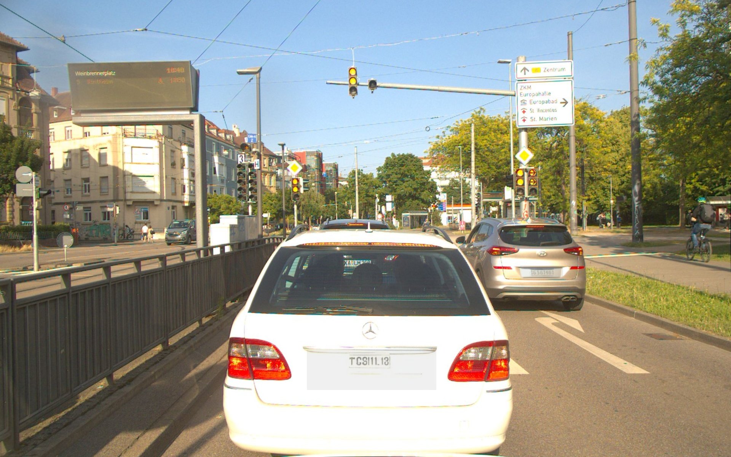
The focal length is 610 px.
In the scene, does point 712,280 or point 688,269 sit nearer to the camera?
point 712,280

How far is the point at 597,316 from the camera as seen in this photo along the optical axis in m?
10.5

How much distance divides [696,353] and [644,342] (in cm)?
85

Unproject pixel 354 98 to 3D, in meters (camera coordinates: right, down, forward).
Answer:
(-0.53, -3.73, 19.02)

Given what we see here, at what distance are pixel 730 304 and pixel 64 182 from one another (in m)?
80.9

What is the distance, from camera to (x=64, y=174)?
3037 inches

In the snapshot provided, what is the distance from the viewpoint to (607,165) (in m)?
65.5

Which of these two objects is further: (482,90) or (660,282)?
(482,90)

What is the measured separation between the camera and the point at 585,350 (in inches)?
302

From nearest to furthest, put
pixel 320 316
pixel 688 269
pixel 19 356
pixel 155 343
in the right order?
pixel 320 316 < pixel 19 356 < pixel 155 343 < pixel 688 269

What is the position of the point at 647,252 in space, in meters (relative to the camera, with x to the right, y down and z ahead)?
(10.59, 1.00, 23.61)

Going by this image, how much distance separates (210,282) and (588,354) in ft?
16.2

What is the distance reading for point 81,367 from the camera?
172 inches

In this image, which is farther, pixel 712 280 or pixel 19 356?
pixel 712 280

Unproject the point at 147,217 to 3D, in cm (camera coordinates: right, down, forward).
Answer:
(-2596, -83, 7116)

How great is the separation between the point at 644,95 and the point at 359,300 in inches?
1050

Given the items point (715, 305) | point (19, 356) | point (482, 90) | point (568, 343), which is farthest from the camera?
point (482, 90)

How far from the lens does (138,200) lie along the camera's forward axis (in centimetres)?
7336

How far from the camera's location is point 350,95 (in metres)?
18.9

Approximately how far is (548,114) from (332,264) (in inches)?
649

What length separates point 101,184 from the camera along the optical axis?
7454 cm

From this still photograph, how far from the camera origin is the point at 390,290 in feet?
11.5

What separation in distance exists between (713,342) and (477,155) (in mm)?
61421
